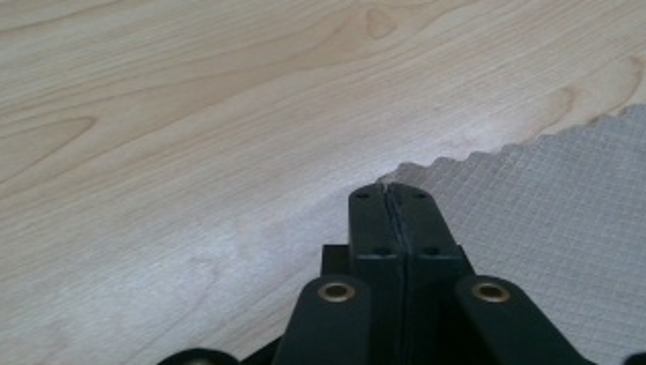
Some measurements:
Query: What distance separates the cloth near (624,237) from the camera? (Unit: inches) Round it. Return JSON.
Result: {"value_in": 5}
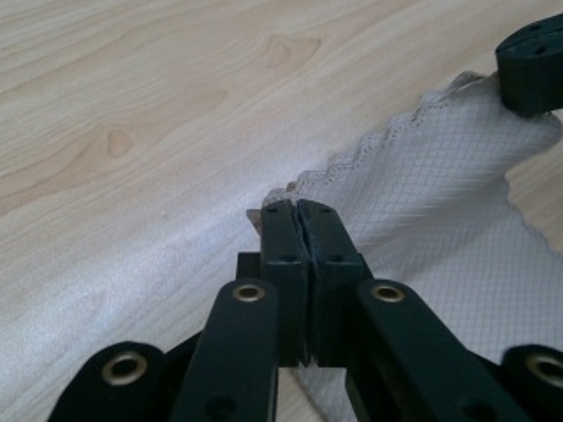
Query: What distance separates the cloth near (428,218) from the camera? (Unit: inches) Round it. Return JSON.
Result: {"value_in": 6}
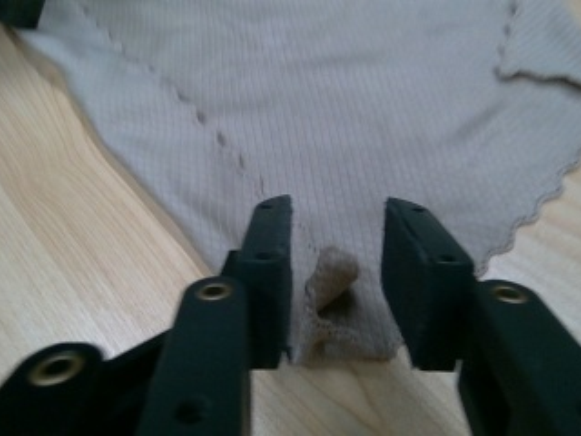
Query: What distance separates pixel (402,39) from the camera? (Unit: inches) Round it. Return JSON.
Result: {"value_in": 7}
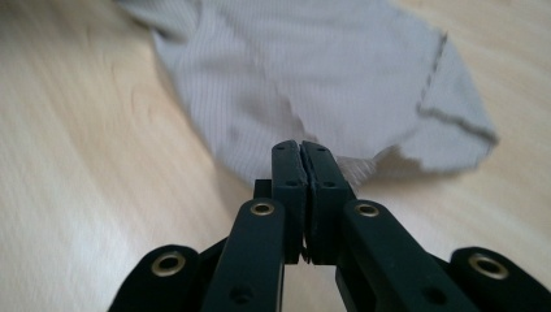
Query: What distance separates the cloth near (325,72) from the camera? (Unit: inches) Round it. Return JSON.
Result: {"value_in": 7}
